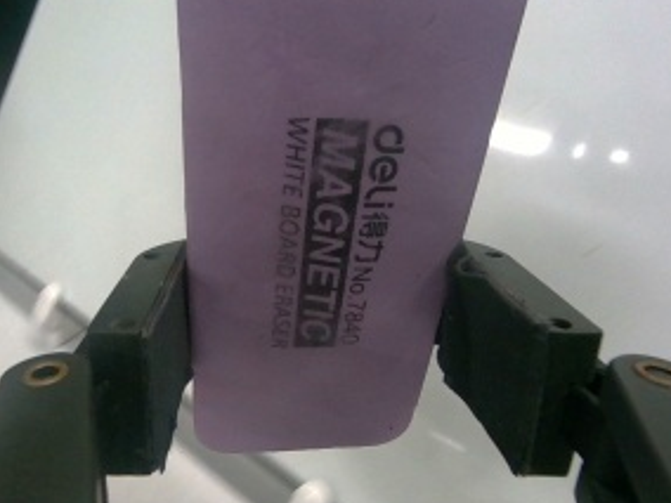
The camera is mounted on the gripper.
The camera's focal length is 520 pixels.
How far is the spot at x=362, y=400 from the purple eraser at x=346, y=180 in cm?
4.7
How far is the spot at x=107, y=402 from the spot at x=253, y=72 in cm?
5.1
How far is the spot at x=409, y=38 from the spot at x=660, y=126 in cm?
12.3
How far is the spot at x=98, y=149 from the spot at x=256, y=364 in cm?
20.8
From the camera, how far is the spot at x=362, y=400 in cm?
10.5
